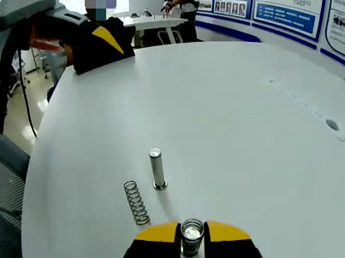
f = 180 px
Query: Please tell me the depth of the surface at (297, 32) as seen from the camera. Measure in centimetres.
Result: 163.8 cm or so.
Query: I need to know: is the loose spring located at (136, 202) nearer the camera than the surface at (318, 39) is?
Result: yes
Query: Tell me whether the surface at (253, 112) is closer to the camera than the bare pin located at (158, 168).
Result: no
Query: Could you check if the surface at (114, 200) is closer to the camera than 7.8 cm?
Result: no
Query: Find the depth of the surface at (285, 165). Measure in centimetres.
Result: That's 21.9 cm.
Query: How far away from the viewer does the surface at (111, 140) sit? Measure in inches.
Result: Roughly 10.9 in from the viewpoint.
